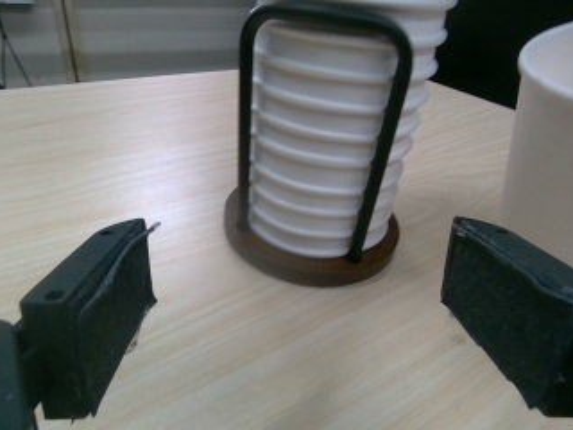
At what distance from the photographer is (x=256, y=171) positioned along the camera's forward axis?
7.81 inches

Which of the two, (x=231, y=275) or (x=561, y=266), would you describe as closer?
(x=561, y=266)

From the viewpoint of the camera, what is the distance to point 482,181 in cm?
33.5

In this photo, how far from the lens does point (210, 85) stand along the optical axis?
0.47m

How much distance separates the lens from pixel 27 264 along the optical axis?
0.637 feet

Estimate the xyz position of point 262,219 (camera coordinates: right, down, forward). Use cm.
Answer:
(-1.3, 0.2, 20.8)

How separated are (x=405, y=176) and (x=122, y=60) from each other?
4.763ft

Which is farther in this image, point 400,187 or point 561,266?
point 400,187

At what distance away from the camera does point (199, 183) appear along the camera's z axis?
0.28 m

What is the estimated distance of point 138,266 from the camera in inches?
3.46

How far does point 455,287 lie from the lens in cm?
9.7

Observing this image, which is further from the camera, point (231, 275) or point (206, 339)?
point (231, 275)

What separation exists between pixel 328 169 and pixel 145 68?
5.139 feet

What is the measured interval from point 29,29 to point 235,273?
1.47 metres

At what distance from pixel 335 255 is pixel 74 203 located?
0.17m

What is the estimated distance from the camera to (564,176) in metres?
0.16

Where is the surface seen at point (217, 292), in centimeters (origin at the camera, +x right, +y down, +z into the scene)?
(-3.5, 4.0, 19.6)

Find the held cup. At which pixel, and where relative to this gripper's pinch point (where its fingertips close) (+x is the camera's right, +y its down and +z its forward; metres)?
(570, 151), offset (0.106, -0.032, 0.041)
